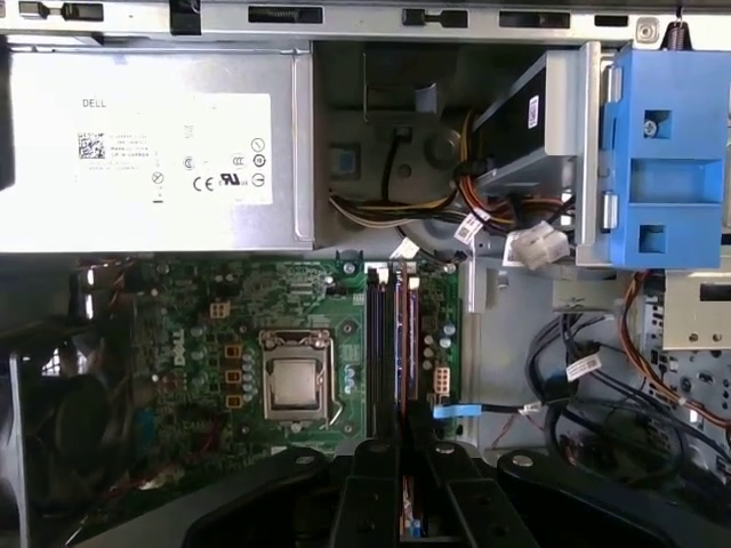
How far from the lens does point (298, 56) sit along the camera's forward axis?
0.571ft

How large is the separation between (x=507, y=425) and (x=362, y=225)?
19.3 centimetres

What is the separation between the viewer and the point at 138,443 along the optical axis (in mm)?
319

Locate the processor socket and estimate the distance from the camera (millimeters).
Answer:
(295, 383), 324 millimeters

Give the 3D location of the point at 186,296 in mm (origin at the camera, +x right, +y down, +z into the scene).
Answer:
(-128, 12, 322)

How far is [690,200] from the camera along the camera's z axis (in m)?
0.176

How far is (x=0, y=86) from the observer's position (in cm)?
17.0

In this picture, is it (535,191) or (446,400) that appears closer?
(535,191)

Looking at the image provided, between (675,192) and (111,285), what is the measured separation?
30.5cm

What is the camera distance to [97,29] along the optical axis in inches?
6.37

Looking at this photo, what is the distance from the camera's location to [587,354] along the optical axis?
0.344 m

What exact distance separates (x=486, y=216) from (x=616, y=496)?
0.223m

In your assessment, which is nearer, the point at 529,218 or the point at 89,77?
the point at 89,77

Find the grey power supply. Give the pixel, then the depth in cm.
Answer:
(161, 150), 17.5 cm

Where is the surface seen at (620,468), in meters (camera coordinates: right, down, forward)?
(0.181, 0.135, 0.318)

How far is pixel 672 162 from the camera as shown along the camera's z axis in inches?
6.83

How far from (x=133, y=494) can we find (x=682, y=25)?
0.395 metres

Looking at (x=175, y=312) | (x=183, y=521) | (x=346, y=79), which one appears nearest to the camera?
(x=183, y=521)

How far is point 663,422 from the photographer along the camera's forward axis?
1.010 ft
